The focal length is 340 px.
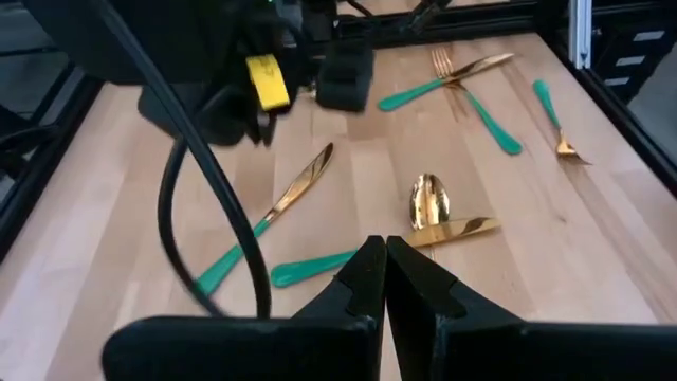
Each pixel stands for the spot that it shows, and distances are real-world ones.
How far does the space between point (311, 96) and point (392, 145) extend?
14.7 cm

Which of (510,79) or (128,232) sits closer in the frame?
(128,232)

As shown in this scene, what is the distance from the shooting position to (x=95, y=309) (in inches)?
12.81

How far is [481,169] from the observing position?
390 millimetres

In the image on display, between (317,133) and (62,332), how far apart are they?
0.335 m

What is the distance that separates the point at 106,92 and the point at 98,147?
5.15 inches

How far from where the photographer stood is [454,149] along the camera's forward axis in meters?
0.412

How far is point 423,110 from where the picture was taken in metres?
0.459

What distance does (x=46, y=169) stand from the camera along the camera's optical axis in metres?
0.432

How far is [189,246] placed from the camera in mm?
359

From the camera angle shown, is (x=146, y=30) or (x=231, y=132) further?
(x=231, y=132)

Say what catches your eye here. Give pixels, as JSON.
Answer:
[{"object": "thick black cable", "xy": [166, 207]}]

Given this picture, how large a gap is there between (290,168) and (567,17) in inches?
18.48

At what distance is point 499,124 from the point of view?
433mm

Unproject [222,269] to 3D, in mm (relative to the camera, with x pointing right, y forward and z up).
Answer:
(-118, 340, -75)

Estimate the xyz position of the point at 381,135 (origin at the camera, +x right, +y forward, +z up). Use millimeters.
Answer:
(51, 436, 74)

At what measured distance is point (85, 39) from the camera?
12.3cm

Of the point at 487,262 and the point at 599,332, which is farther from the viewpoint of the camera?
the point at 487,262
